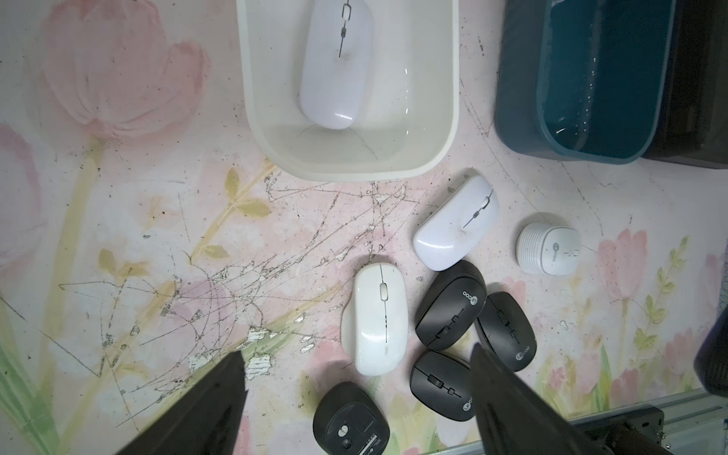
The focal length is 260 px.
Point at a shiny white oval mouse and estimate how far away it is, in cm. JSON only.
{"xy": [451, 232], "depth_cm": 26.5}
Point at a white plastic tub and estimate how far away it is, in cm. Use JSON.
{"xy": [398, 139], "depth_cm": 26.4}
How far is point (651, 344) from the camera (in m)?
0.402
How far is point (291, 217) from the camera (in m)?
0.246
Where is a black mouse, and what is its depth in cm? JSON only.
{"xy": [453, 299], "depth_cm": 26.8}
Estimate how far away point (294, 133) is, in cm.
23.8
